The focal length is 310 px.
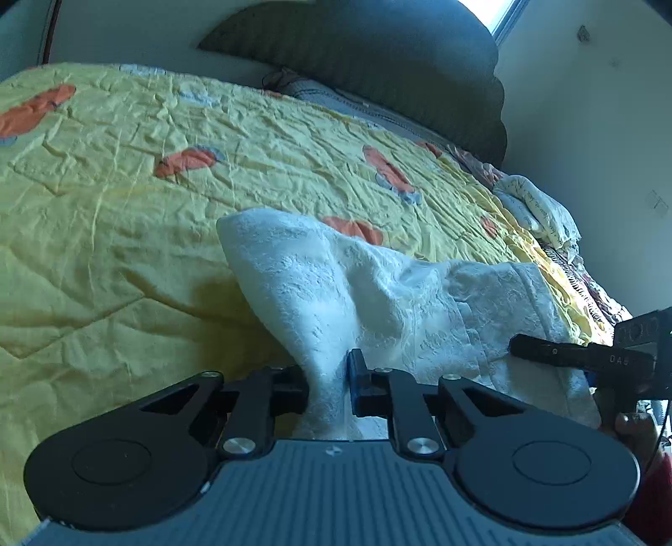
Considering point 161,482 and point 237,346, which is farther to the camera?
point 237,346

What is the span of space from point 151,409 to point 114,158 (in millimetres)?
273

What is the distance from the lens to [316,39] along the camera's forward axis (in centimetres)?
106.7

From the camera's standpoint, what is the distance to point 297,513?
4.3 cm

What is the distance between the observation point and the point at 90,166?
0.207 metres

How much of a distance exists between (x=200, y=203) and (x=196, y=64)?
3.994ft

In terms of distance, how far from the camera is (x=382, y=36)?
1.117 meters

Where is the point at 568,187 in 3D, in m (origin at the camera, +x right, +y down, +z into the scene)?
(1.630, -0.647, 1.626)

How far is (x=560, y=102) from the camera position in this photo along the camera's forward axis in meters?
1.548

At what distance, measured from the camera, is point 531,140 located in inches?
71.98

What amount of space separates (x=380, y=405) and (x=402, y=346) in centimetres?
8.9

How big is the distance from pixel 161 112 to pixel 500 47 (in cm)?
200.1

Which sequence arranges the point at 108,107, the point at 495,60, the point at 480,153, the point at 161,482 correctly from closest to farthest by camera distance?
1. the point at 161,482
2. the point at 108,107
3. the point at 495,60
4. the point at 480,153

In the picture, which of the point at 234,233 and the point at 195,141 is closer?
the point at 234,233

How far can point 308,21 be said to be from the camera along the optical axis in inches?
38.87

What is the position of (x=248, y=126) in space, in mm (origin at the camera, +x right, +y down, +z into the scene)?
(-122, -228, 407)

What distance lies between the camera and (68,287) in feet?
0.453
